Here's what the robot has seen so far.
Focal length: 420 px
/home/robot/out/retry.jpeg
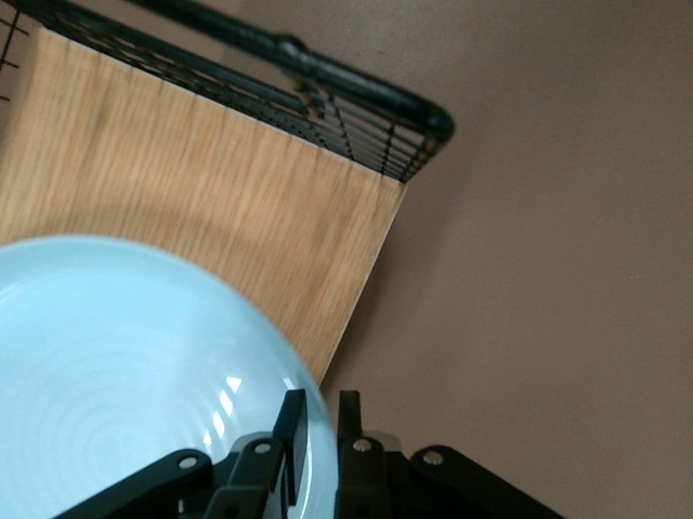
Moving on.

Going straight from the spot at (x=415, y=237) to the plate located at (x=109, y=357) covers 214 millimetres.
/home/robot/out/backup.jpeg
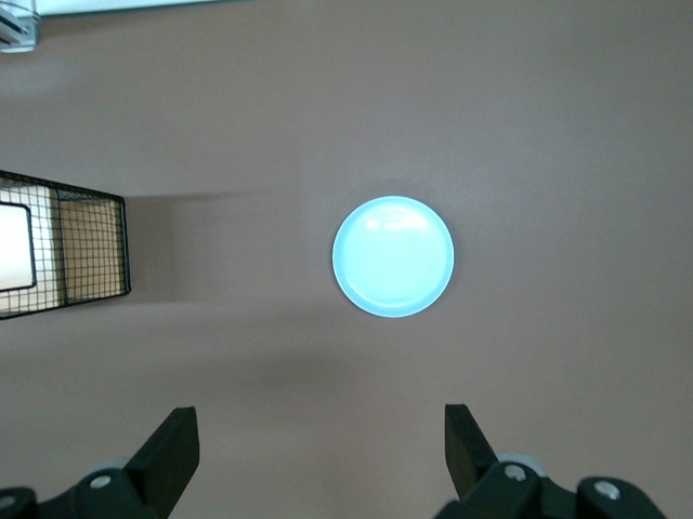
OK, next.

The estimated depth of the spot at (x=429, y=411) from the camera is 659 millimetres.
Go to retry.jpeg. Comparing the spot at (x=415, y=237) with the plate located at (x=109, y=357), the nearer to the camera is the plate located at (x=109, y=357).
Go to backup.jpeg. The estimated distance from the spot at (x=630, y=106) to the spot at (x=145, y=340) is 836 millimetres.
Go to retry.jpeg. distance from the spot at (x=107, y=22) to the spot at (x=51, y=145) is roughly 66 millimetres
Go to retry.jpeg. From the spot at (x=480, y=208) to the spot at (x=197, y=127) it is 217 millimetres.
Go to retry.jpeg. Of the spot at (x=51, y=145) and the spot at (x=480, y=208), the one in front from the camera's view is the spot at (x=51, y=145).
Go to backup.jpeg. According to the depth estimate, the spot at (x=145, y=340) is 675 millimetres from the camera.
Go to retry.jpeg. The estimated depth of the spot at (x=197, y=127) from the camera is 151 millimetres.
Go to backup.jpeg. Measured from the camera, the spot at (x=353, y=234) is 651 millimetres away.
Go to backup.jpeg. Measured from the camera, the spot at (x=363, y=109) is 642 millimetres away.
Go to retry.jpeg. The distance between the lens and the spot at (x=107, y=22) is 112 millimetres.
